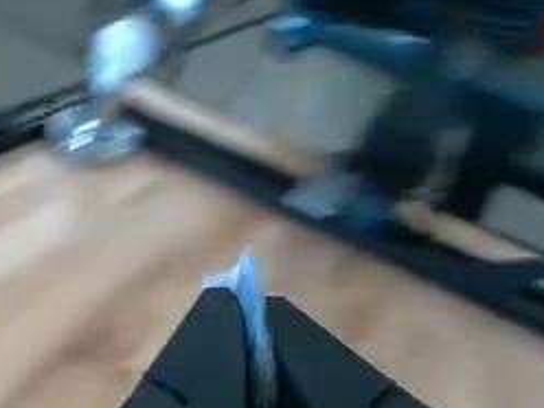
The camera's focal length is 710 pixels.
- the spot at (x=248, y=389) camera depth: 7.9 cm
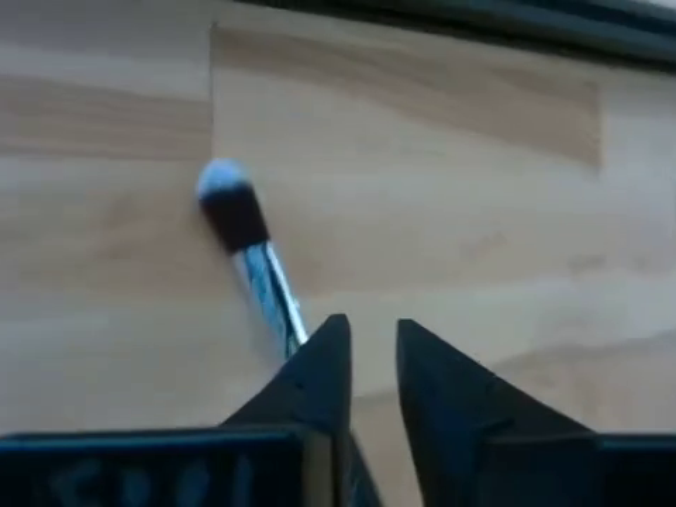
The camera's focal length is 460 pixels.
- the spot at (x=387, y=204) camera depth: 16.9 cm
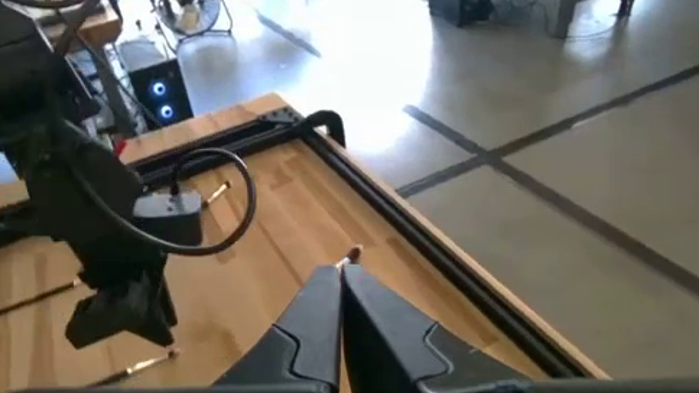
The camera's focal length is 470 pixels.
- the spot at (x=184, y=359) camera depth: 45.2 cm
